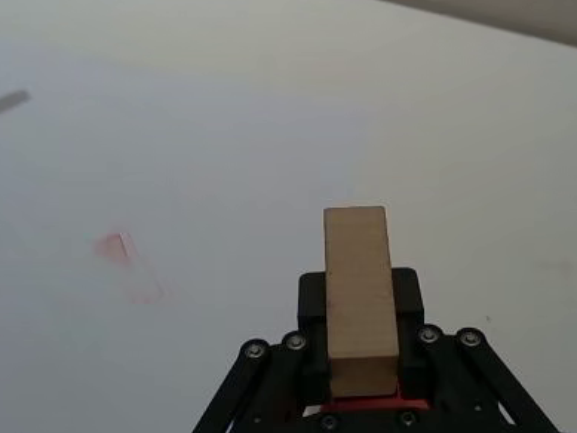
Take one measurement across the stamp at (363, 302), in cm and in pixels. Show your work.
Actual size: about 1.8 cm
Opposite edges: (326, 305), (394, 301)
Size in pixels = sqrt((394 - 326)^2 + (305 - 301)^2) = 68 px
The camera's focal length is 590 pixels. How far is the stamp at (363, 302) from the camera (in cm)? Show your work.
Distance = focal length * actual size / size in pixels = 590 * 1.8 / 68 = 15.6 cm
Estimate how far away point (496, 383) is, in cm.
12.9
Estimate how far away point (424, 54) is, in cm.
35.8
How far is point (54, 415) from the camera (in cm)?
19.2
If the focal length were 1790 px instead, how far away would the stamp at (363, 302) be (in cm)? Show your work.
Distance = focal length * actual size / size in pixels = 1790 * 1.8 / 68 = 47.4 cm
